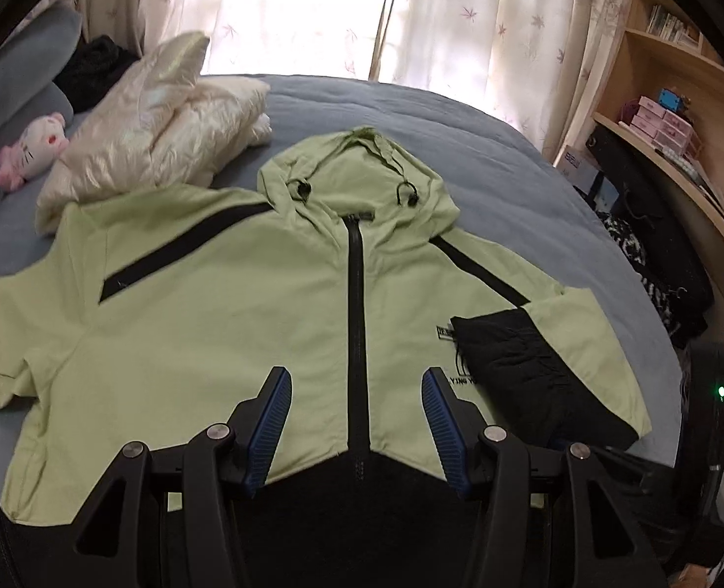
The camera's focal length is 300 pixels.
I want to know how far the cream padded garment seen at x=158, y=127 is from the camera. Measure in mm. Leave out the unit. 243
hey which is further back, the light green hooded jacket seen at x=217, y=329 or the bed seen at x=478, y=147 bed
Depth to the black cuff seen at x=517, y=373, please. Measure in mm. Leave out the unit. 233
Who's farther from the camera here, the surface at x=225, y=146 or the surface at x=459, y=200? surface at x=459, y=200
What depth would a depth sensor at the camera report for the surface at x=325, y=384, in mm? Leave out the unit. 215
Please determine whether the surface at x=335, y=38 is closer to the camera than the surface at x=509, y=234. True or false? false
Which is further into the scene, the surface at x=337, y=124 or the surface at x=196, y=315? surface at x=337, y=124
